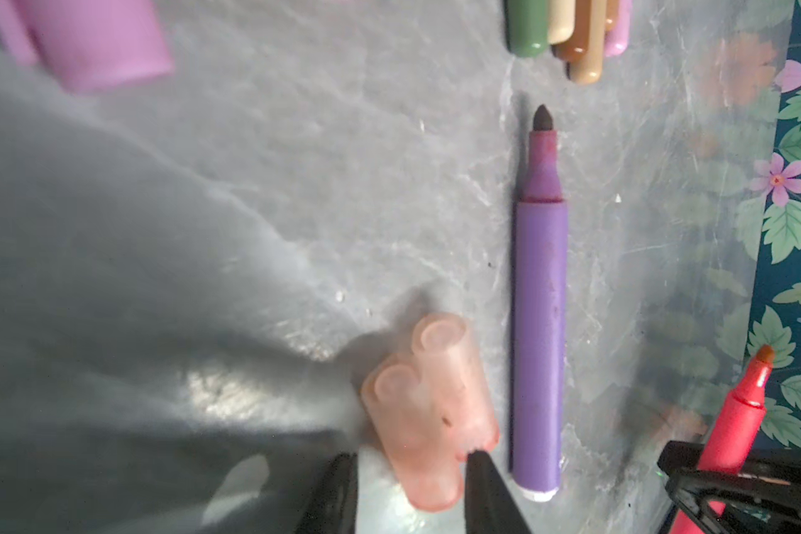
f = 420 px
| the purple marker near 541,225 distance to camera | 12.5 centimeters |
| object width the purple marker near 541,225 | 1.6 centimeters |
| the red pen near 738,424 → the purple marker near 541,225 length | 15.5 centimeters |
